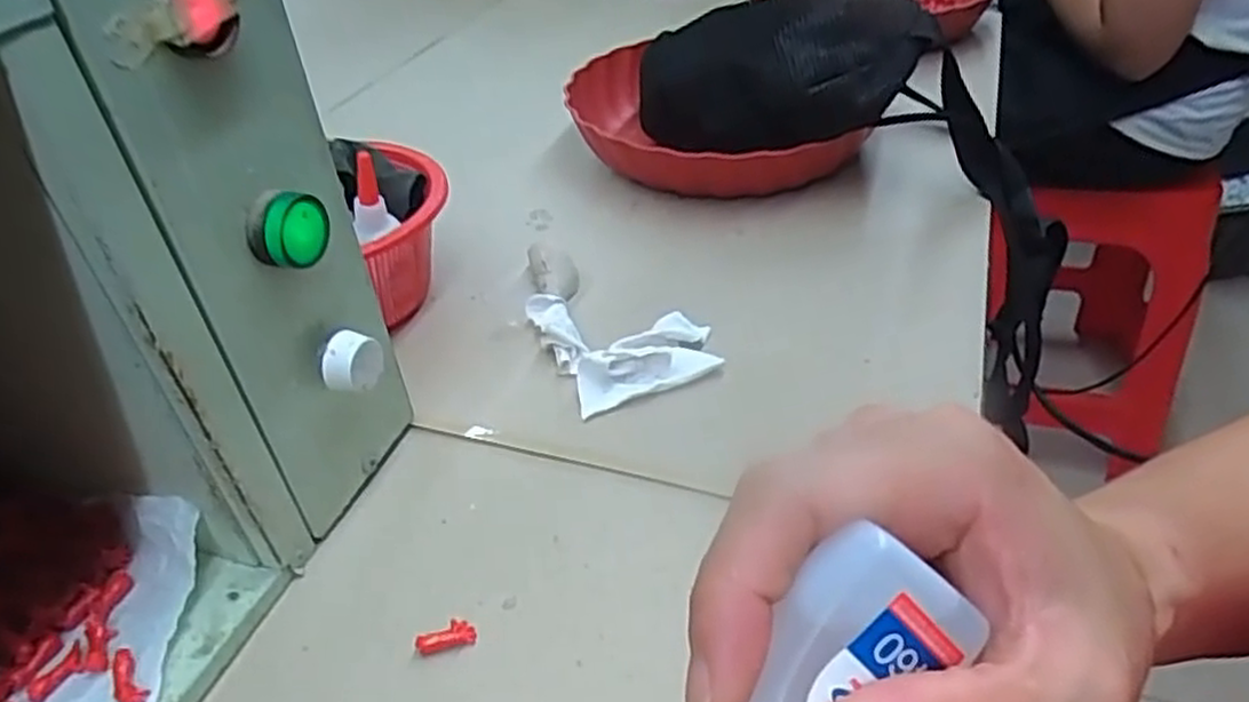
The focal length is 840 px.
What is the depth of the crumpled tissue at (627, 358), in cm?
47.1
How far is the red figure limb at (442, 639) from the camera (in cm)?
33.2
